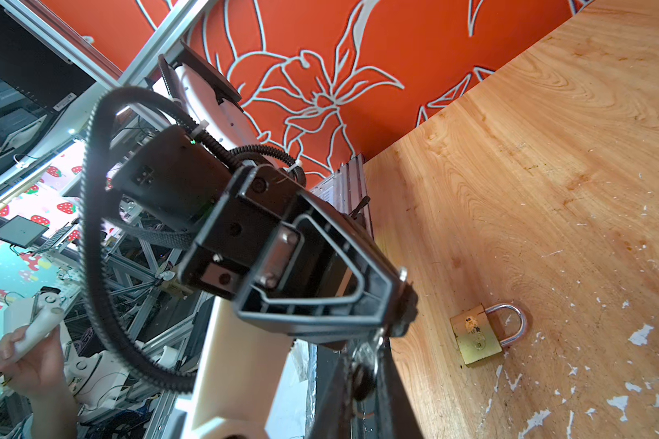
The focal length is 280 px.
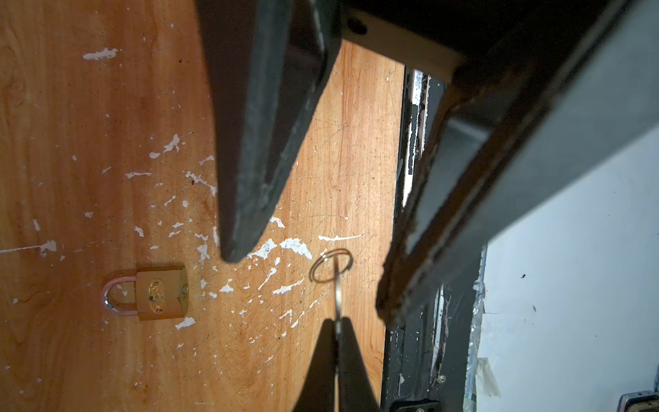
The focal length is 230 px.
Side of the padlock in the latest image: left.
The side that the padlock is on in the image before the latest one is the right.
